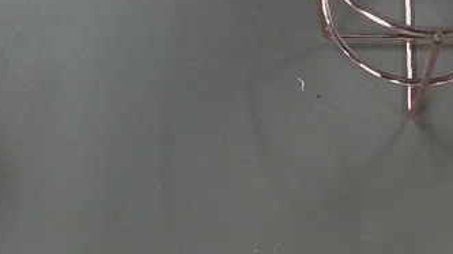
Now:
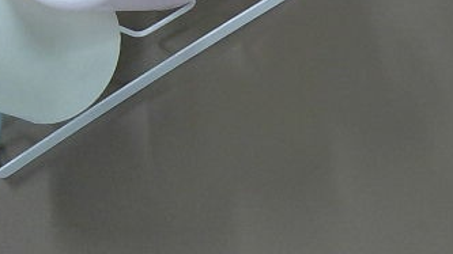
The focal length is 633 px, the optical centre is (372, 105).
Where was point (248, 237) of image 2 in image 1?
out of view
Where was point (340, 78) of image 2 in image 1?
out of view
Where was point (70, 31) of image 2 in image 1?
out of view
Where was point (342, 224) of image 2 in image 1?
out of view
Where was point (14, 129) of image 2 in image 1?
out of view
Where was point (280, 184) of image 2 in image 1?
out of view
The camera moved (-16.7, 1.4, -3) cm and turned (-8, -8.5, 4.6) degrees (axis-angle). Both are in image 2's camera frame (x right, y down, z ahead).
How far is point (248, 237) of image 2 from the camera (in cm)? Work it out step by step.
In image 1: out of view, so can't triangulate
Depth by eye ≈ 37.7 cm
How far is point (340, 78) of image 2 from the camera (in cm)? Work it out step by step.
In image 1: out of view, so can't triangulate
Depth by eye ≈ 38.1 cm
